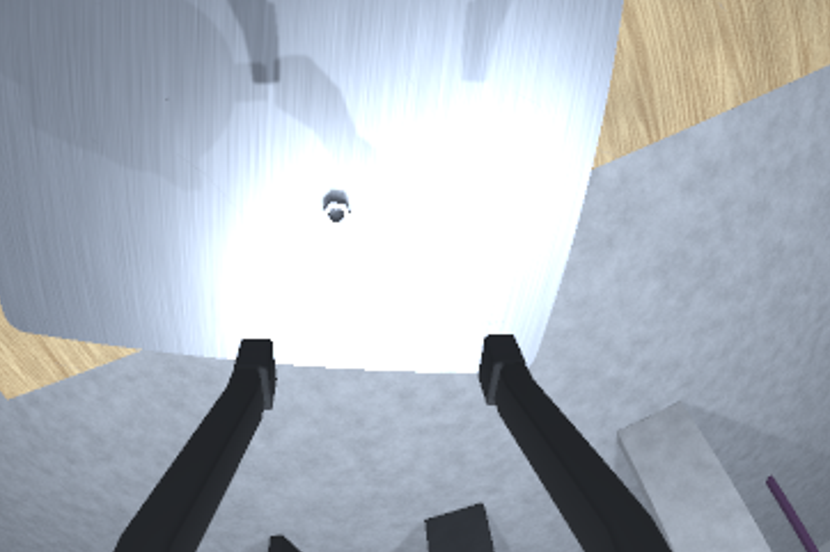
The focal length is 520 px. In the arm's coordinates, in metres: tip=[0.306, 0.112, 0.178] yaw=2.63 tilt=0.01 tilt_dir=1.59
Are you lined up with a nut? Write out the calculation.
Nut: pixel (335, 204)
Going straight down, the gripper lands at: (367, 228)
Gap right in the picture ≈ -0.015 m
Gap up in the picture ≈ 0.017 m
Picture right, in the arm's axes = (cos(yaw), sin(yaw)) = (cos(2.63), sin(2.63)) = (-0.872, 0.490)
Picture up, in the arm's axes = (-sin(yaw), cos(yaw)) = (-0.490, -0.872)
Move = gap right × picture right + gap up × picture up = -0.015 × (-0.872, 0.490) + 0.017 × (-0.490, -0.872) = (0.005, -0.022) m
New position = tip + move = (0.306, 0.112) + (0.005, -0.022) = (0.311, 0.090) m
Distance to move = √(0.005² + (-0.022)²) = 0.023 m
Lined up (within 0.02 m)? 0.023 ≥ 0.02, so no
